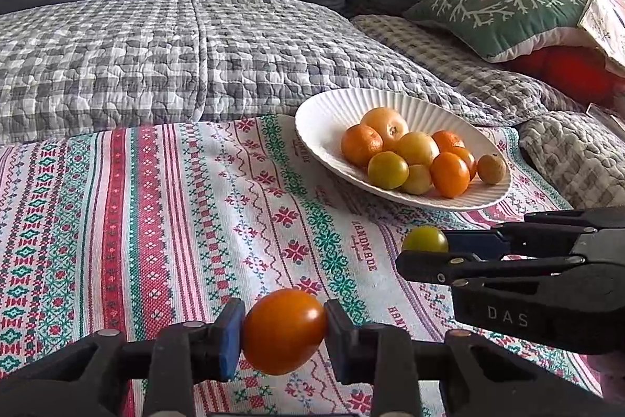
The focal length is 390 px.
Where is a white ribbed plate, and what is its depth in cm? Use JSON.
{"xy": [327, 113], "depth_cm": 38.1}
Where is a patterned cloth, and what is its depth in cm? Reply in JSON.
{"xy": [13, 252], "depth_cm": 22.8}
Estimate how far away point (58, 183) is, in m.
0.290
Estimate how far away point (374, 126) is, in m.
0.350
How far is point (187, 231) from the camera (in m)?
0.268
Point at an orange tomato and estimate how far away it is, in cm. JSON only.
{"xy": [284, 328], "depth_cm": 13.0}
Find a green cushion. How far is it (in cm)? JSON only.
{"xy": [502, 16], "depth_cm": 50.5}
